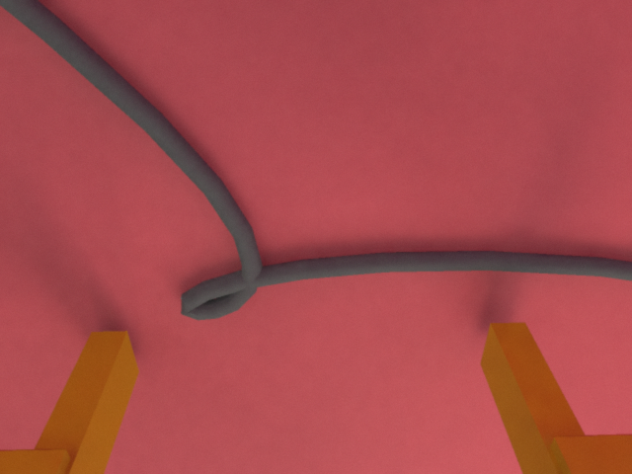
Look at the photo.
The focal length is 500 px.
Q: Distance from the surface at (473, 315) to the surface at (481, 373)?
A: 26mm
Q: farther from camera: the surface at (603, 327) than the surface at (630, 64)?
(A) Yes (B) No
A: (A) Yes
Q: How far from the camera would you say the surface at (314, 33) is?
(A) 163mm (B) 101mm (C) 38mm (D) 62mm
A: (B) 101mm
